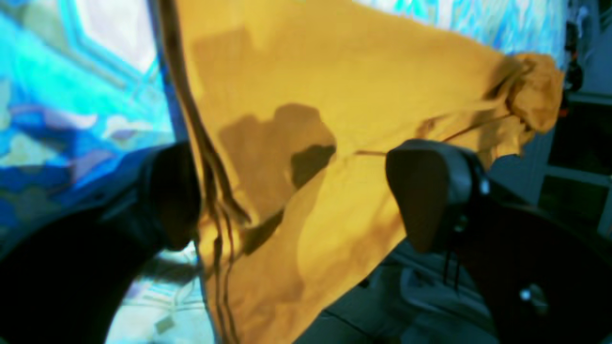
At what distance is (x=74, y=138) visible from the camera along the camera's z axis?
8.0 cm

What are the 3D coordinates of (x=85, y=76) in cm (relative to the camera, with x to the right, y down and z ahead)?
(-6.9, -3.0, 7.9)

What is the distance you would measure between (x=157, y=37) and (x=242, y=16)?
0.03 meters

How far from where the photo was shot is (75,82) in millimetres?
78

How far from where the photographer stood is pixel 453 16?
0.21 meters

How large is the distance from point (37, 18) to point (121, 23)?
0.02 m

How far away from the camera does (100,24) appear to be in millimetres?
77

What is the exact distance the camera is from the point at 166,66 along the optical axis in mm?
85

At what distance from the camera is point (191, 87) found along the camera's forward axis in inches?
3.34

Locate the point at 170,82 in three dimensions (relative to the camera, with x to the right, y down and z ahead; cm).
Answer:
(-4.4, -2.9, 8.1)

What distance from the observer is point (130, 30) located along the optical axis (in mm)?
82

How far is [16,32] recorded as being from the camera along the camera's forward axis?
66 mm

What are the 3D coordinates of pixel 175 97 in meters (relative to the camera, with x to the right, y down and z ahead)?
(-0.043, -0.025, 0.083)

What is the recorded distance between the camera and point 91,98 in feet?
0.27
